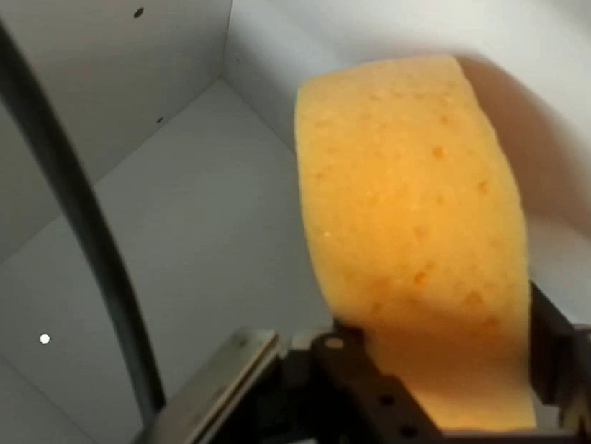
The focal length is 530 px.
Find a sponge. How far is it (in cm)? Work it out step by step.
Pixel: (412, 215)
Edge pixels: (311, 258), (525, 237)
Size in pixels = sqrt((525 - 311)**2 + (258 - 237)**2) = 215 px
True size ~ 5.6 cm
Depth = focal length * true size / size in pixels = 530 * 5.6 / 215 = 13.8 cm
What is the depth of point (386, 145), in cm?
13.8
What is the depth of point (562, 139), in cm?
17.0
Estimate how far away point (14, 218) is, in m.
0.266
